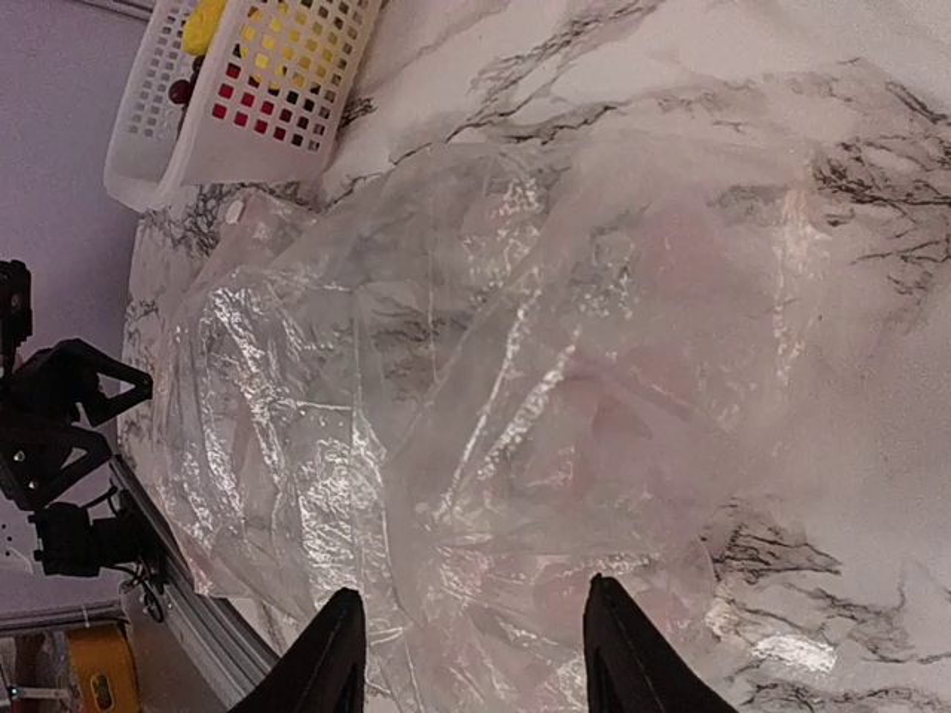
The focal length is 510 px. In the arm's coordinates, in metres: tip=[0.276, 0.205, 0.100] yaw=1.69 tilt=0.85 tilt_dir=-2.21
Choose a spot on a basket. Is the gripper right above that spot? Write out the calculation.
Basket: at (278, 70)
Going straight down, the gripper lands at: (638, 517)
Offset right in the image ≈ -0.145 m
Offset up in the image ≈ 0.211 m
Image right, in the arm's axes = (cos(yaw), sin(yaw)) = (cos(1.69), sin(1.69)) = (-0.119, 0.993)
Image up, in the arm's axes = (-sin(yaw), cos(yaw)) = (-0.993, -0.119)
Move = offset right · image right + offset up · image up = -0.145 · (-0.119, 0.993) + 0.211 · (-0.993, -0.119) = (-0.192, -0.169) m
New position = tip + move = (0.276, 0.205) + (-0.192, -0.169) = (0.084, 0.036) m
Distance to move = √((-0.192)² + (-0.169)²) = 0.256 m
Lined up (within 0.02 m)? 0.256 ≥ 0.02, so no
